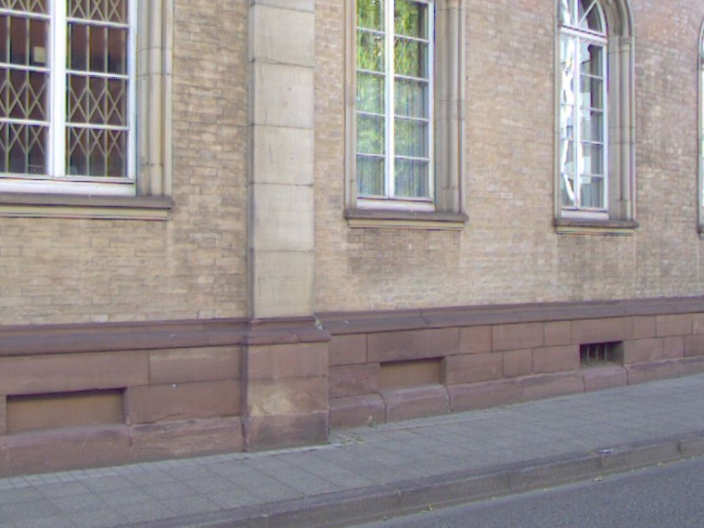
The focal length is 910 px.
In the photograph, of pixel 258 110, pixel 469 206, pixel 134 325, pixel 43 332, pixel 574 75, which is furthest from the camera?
pixel 574 75

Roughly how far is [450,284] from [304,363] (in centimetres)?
233

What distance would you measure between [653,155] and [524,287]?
2.90 metres

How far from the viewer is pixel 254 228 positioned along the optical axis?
6854 millimetres

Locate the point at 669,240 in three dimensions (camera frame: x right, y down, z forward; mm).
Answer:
(3828, -282, 11637)

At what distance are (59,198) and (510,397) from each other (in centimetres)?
499

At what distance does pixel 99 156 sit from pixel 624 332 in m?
6.25

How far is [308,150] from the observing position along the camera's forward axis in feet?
25.0

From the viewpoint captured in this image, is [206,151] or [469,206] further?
[469,206]

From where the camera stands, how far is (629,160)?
1097cm

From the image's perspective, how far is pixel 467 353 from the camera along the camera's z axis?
890cm

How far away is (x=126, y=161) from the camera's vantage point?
6.61 metres

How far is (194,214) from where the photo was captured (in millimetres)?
6684

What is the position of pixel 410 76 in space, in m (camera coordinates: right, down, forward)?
(0.56, -1.76, 9.00)

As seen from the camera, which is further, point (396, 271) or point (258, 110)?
point (396, 271)

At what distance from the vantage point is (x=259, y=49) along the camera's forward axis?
6.86 m

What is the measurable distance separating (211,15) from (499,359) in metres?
4.48

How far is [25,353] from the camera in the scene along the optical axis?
5.95m

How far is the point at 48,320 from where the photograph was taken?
6052 mm

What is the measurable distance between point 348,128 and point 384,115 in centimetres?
35

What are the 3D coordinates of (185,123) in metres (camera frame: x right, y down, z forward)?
(-1.23, -0.99, 6.65)

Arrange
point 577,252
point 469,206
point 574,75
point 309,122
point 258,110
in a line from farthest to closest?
point 574,75 > point 577,252 > point 469,206 > point 309,122 > point 258,110

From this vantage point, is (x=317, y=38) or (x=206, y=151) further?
(x=317, y=38)
